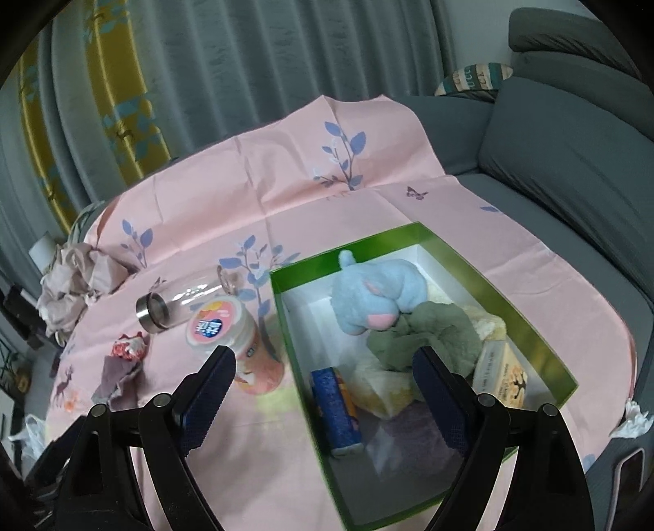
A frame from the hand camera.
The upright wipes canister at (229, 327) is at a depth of 191 mm.
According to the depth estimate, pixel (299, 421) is 220 mm from the camera.
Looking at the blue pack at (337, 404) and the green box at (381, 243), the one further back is the green box.
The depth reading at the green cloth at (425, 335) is 183 mm.
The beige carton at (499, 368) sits 144 mm from the camera.
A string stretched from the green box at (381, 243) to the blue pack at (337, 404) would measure 200 mm.
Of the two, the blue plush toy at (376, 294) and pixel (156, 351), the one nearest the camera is the blue plush toy at (376, 294).
